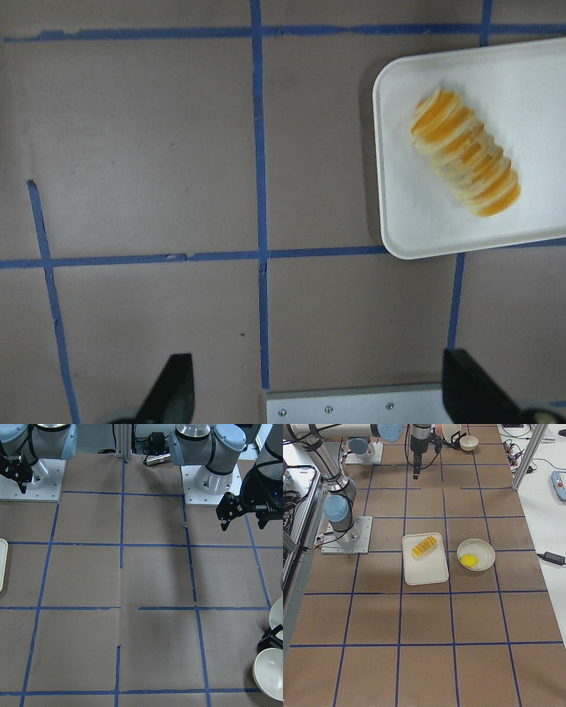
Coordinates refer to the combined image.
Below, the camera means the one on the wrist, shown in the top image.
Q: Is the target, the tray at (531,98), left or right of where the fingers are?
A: Right
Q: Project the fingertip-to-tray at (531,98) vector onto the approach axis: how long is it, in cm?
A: ~30.7 cm
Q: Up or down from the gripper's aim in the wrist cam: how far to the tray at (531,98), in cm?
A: Up: 14.9 cm
